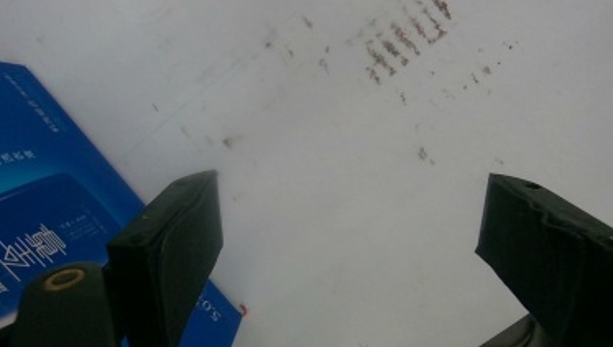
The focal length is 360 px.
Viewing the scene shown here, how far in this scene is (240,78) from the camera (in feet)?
0.841

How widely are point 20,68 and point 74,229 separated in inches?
5.33

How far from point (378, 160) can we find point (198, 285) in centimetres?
20.1

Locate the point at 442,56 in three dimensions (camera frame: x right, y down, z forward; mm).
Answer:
(98, -84, 251)

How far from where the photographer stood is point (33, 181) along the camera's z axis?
196 mm

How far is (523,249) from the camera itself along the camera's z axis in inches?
3.16

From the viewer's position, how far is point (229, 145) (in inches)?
10.45

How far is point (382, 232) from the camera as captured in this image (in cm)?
27.6

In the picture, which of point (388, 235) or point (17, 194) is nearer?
point (17, 194)

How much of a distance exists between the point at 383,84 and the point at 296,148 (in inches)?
3.09

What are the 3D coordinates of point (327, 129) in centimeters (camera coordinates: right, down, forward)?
(1.6, -3.3, 26.2)

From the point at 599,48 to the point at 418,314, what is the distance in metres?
0.240

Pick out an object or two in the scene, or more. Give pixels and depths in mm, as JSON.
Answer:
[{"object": "white sheet", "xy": [309, 176], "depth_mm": 269}, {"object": "blue box", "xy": [23, 209], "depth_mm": 179}]

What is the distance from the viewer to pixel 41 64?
25.7cm

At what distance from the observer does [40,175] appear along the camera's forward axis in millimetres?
202

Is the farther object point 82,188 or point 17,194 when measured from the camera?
point 82,188

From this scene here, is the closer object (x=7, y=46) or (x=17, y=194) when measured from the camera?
(x=17, y=194)

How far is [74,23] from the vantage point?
0.252 m
